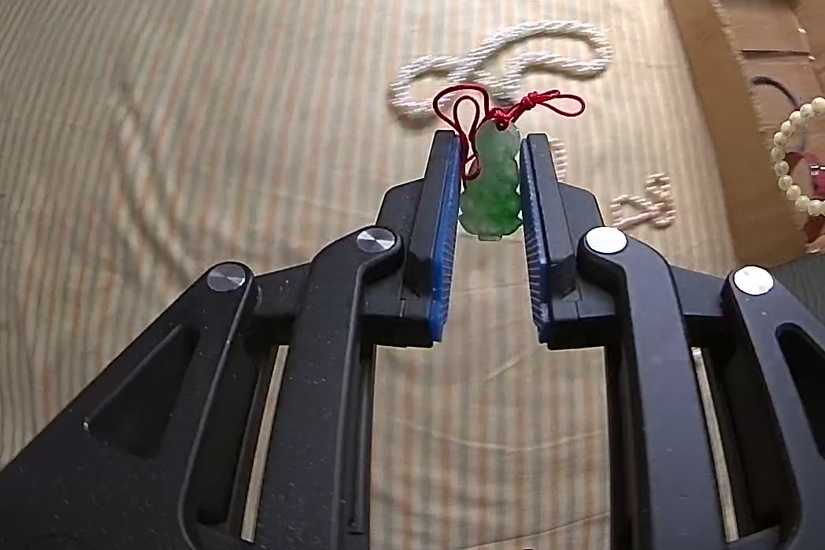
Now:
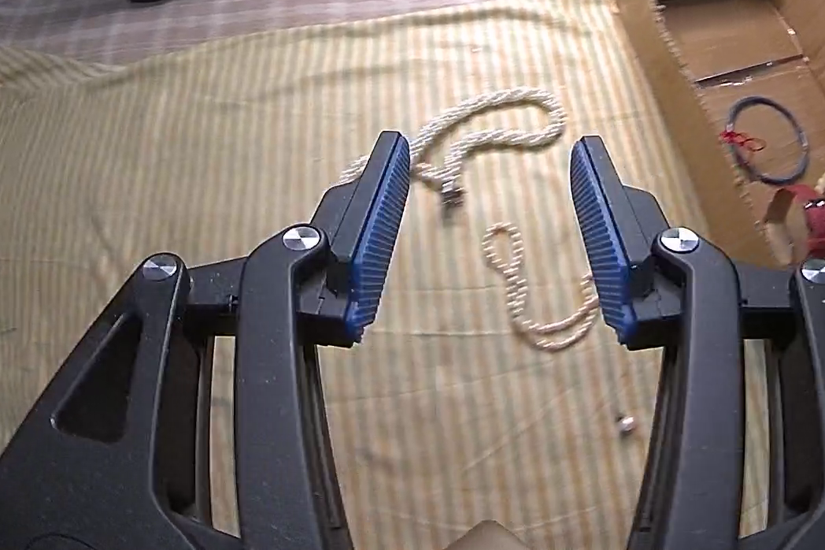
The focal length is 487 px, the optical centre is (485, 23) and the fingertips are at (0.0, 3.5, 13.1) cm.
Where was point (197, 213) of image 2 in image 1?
[244, 85]
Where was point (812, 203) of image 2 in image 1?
[817, 166]
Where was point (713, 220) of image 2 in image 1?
[725, 168]
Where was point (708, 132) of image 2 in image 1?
[739, 86]
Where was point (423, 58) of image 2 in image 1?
out of view
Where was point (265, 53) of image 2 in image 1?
out of view
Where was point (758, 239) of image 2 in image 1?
[775, 186]
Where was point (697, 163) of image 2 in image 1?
[717, 117]
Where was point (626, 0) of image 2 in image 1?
out of view
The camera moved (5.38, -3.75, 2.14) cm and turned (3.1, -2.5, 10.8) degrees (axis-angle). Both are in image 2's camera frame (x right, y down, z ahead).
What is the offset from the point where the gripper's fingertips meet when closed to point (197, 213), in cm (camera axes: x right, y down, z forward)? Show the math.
In image 1: (244, 85)
Lens distortion: too large to triangulate
Depth ≈ 23.6 cm
Right of the camera ≈ -17.2 cm
Down from the camera ≈ 11.3 cm
Offset = (right, down, depth) − fingertips = (-17.2, 11.3, 23.6) − (0.0, 3.5, 13.1) = (-17.2, 7.8, 10.5) cm
If I closed now, would that point be between the fingertips? no
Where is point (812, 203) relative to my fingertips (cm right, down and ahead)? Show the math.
In image 1: (817, 166)
Lens distortion: too large to triangulate
Depth ≈ 20.8 cm
Right of the camera ≈ 17.9 cm
Down from the camera ≈ 9.8 cm
Offset = (right, down, depth) − fingertips = (17.9, 9.8, 20.8) − (0.0, 3.5, 13.1) = (17.9, 6.3, 7.7) cm
If I closed now, would that point be between the fingertips? no
